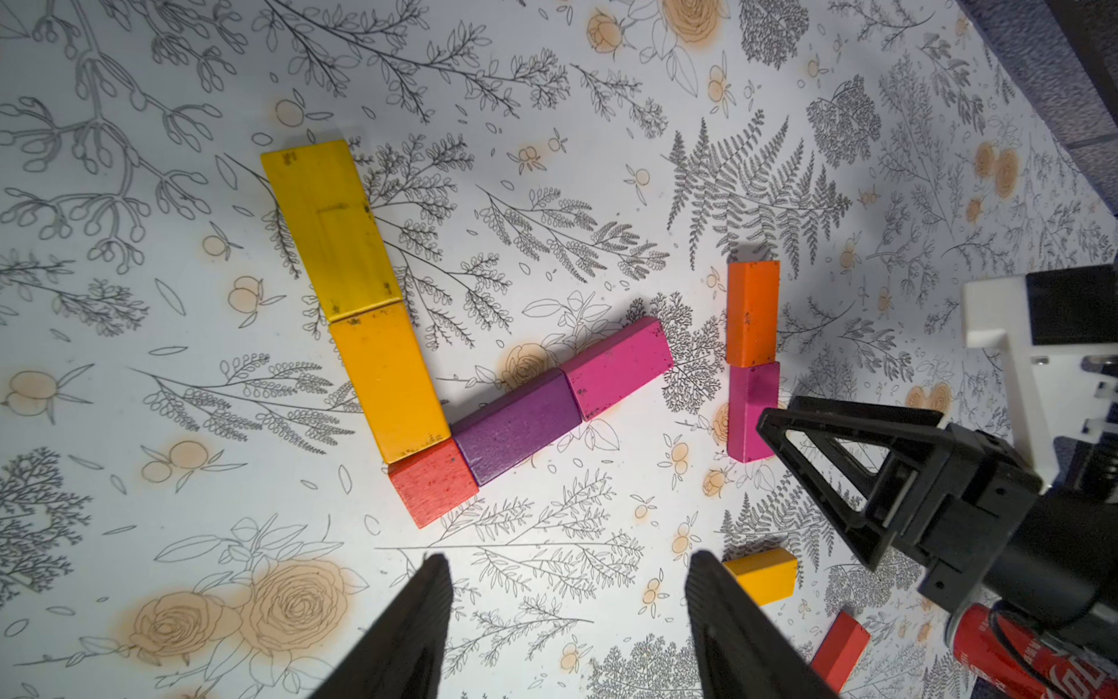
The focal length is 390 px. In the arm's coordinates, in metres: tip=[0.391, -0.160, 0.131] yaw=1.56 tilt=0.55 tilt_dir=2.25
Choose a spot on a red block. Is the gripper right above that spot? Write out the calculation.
Red block: pixel (433, 485)
Where the gripper would land: (474, 436)
Offset right in the picture ≈ -0.020 m
Offset up in the picture ≈ -0.018 m
Picture right, in the arm's axes = (cos(yaw), sin(yaw)) = (cos(1.56), sin(1.56)) = (0.011, 1.000)
Picture up, in the arm's axes = (-sin(yaw), cos(yaw)) = (-1.000, 0.011)
Move = offset right * picture right + offset up * picture up = -0.020 * (0.011, 1.000) + (-0.018) * (-1.000, 0.011) = (0.018, -0.020) m
Target = tip + move = (0.391, -0.160) + (0.018, -0.020) = (0.409, -0.180) m
Length of the move = sqrt(0.018^2 + (-0.020)^2) = 0.027 m
Lined up (within 0.02 m)? 0.027 >= 0.02, so no
